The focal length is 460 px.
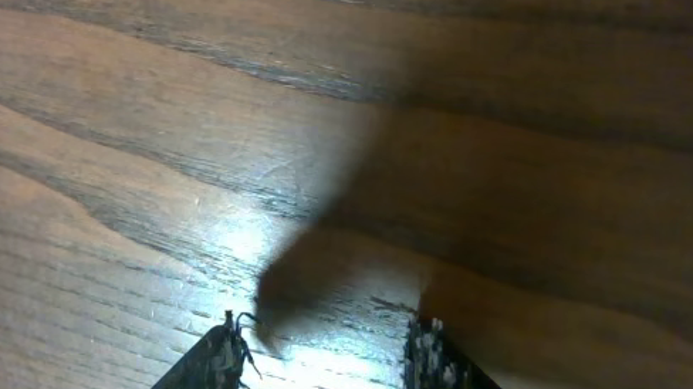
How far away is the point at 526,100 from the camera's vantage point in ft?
0.270

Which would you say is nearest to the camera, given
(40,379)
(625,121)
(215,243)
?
(625,121)

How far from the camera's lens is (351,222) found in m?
0.094

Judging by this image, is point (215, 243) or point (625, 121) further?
point (215, 243)

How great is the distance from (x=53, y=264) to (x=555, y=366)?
0.389ft

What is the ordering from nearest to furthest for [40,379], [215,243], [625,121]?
[625,121] → [215,243] → [40,379]

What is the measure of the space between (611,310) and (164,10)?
104 mm

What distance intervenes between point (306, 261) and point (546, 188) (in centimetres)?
4.9

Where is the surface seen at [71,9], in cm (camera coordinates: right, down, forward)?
(-5.8, -3.9, 9.3)

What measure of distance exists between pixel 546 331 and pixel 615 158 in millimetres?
35

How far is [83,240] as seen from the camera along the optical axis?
10.7 cm

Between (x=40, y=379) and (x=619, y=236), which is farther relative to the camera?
(x=40, y=379)

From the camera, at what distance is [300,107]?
0.090 m

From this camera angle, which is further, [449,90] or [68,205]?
[68,205]

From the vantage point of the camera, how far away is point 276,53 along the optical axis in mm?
88

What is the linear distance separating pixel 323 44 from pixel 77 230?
7.4 cm

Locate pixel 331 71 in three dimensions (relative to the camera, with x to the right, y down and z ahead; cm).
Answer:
(-0.3, -2.3, 8.7)

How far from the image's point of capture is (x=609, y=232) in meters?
0.086

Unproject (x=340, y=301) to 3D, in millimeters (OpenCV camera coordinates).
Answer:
(-2, 23, 99)

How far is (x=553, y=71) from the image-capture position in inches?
3.17

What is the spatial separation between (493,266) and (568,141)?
0.027m

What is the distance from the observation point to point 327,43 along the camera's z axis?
3.37 inches

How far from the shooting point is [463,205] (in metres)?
0.089
